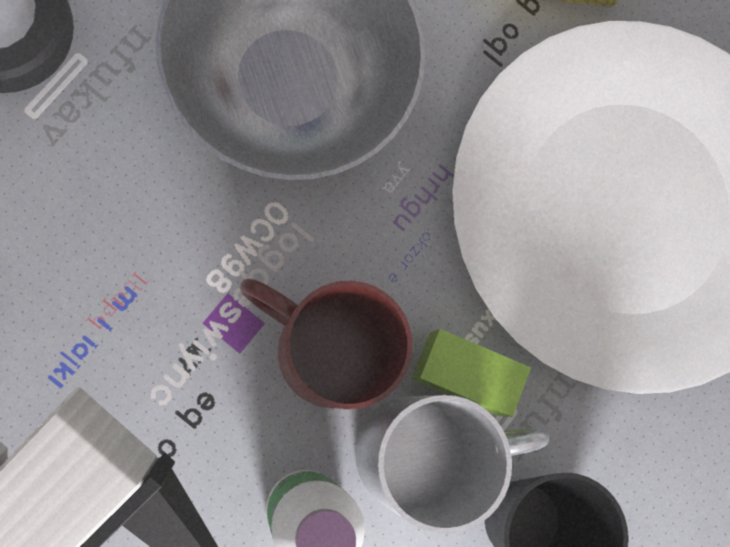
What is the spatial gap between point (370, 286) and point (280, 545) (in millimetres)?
153

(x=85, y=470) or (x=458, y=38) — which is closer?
(x=85, y=470)

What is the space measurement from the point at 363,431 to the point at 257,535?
0.096 m

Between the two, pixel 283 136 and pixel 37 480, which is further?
pixel 283 136

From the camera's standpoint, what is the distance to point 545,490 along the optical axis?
0.667m

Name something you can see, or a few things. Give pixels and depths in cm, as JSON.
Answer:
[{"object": "mug", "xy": [439, 459], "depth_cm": 66.7}, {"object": "plate", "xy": [605, 205], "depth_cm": 70.4}, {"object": "block", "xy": [471, 373], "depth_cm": 64.6}, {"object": "bowl", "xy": [291, 79], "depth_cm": 68.7}]

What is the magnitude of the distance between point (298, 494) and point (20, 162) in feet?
0.970

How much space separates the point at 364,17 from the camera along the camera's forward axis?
0.680m

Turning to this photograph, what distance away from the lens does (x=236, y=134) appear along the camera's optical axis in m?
0.667

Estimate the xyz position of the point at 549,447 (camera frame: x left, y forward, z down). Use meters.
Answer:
(-0.126, 0.682, 0.118)

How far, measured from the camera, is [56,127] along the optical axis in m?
0.666

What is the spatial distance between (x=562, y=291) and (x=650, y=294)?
0.208 ft

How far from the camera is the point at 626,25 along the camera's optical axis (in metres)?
0.704

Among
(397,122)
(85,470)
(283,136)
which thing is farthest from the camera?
(283,136)

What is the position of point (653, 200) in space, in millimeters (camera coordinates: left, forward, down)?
(-204, 710, -52)

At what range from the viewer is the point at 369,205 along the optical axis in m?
0.687

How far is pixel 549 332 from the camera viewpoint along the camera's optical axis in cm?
67.6

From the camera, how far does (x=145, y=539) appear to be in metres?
0.383
